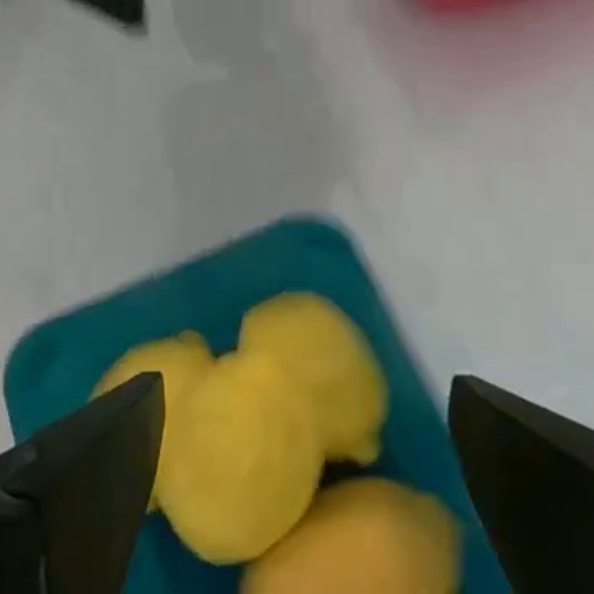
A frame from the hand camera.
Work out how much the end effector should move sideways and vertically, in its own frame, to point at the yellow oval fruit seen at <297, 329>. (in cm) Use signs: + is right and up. 0.2, -2.2
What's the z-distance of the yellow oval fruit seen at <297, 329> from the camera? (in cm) 19.3
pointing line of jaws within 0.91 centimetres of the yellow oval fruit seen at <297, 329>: No.
